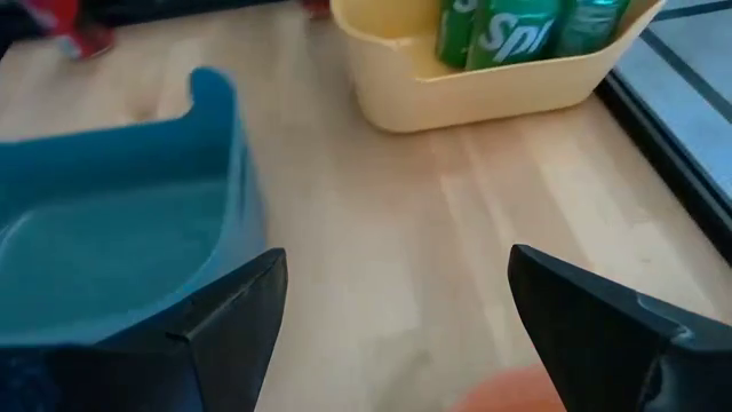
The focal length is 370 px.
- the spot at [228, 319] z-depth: 2.7 in
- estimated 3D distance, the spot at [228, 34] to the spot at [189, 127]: 10.3 in
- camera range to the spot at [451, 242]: 12.0 in
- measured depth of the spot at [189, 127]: 12.3 in
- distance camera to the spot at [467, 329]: 10.5 in
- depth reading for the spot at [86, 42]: 18.4 in
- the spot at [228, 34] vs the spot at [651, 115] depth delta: 6.2 in
